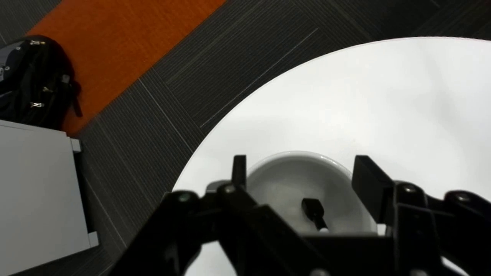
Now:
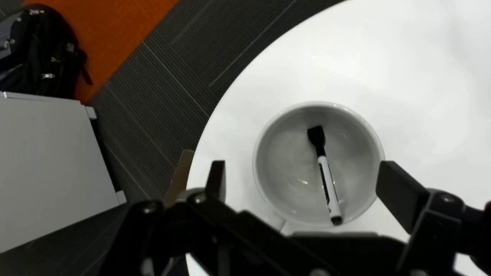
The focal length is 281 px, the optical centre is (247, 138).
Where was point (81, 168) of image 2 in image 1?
[54, 203]
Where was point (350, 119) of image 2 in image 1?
[338, 174]
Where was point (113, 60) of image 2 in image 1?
[106, 94]
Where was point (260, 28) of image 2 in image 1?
[255, 75]
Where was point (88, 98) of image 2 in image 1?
[75, 130]
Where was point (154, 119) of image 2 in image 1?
[140, 156]
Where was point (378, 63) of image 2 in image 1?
[369, 115]
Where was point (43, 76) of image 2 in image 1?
[32, 104]
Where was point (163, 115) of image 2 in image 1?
[150, 152]
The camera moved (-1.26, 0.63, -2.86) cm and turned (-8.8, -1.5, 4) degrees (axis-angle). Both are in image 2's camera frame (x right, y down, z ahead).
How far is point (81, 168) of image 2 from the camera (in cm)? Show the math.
Same point in image 1: (54, 203)
Lens distortion: small
With the camera's turn undone = (54, 203) rotated by (8.8, 1.5, -4) degrees = (73, 170)
Disparity in x = 73 - 81 = -8 px, too small to triangulate
Depth ≈ 102.5 cm
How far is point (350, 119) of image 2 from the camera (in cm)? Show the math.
Same point in image 1: (338, 174)
Lens distortion: small
With the camera's turn undone = (338, 174) rotated by (8.8, 1.5, -4) degrees = (346, 124)
Disparity in y = 124 - 119 = 5 px, too small to triangulate
Depth ≈ 25.8 cm
